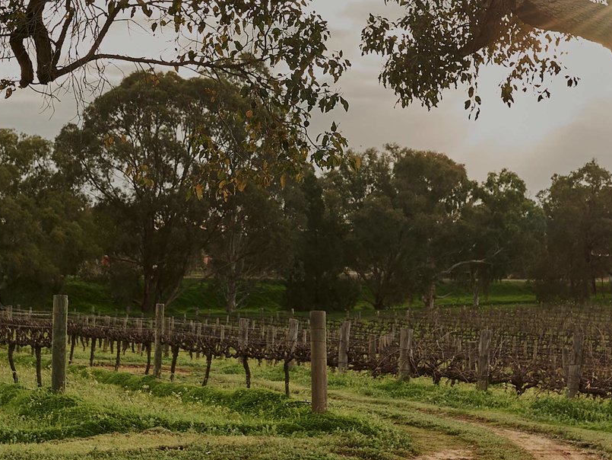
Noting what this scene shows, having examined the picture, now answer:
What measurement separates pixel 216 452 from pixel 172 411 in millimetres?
4731

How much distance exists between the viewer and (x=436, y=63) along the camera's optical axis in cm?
1068

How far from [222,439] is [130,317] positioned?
4151 cm

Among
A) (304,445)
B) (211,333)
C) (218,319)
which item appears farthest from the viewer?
(218,319)

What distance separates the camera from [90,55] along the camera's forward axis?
809cm

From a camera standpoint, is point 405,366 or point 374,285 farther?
point 374,285

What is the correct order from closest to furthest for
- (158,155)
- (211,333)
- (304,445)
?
(304,445) → (211,333) → (158,155)

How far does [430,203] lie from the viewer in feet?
238

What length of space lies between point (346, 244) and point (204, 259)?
10217 mm

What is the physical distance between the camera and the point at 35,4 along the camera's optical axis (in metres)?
7.94

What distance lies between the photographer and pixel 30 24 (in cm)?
801

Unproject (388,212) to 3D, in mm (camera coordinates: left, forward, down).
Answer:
(-5065, 70124, -1069)

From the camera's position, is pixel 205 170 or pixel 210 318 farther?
pixel 210 318

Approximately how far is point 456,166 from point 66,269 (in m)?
28.2

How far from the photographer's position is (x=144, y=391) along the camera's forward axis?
23885 mm

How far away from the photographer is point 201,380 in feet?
96.7

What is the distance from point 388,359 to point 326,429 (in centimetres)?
1666

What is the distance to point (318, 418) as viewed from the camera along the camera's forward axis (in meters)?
16.7

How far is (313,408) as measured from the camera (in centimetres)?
1739

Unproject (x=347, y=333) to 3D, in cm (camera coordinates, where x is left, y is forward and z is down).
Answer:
(-128, 3508, 321)

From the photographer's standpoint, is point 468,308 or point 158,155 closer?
point 158,155

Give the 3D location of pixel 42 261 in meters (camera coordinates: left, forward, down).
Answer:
(13.39, 57.20, 1.60)

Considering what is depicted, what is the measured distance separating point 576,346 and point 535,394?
298cm
